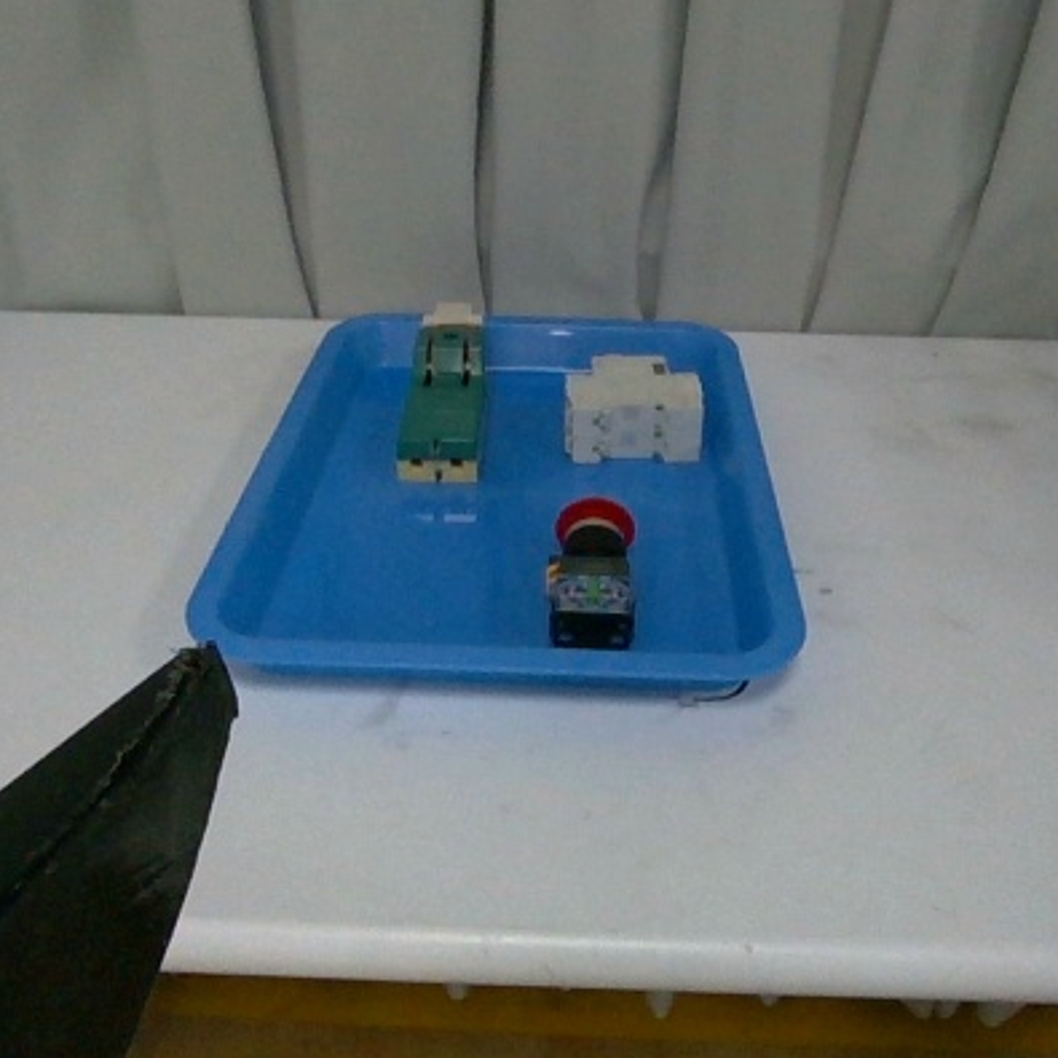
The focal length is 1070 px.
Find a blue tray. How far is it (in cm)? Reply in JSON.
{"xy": [338, 582], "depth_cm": 51.8}
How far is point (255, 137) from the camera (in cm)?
67.4
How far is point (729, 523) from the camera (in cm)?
54.9
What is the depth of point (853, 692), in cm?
46.3
